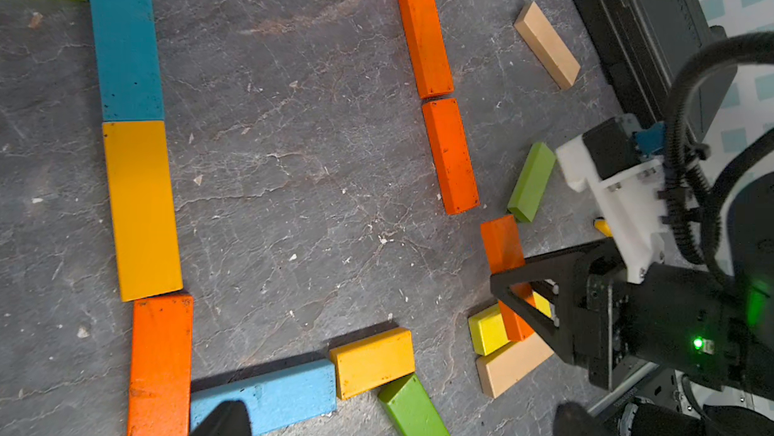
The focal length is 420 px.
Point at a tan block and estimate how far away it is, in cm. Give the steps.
Position in the image: (547, 46)
Endpoints: (521, 9), (574, 84)
Span in the image = sqrt((574 - 521)^2 + (84 - 9)^2) = 92 px
Physical span: about 9.6 cm
Depth = focal length * physical span / span in the image = 420 * 9.6 / 92 = 43.8 cm
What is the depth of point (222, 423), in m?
0.086
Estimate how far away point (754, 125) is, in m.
0.584
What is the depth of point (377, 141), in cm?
32.8
